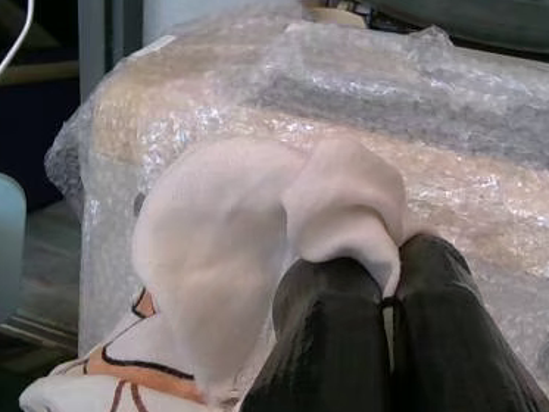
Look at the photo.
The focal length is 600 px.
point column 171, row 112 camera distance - 14.9 inches
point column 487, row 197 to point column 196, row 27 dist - 9.7 inches
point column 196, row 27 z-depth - 17.2 inches
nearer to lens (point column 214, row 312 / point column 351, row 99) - point column 214, row 312
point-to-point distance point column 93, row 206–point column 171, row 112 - 3.6 inches
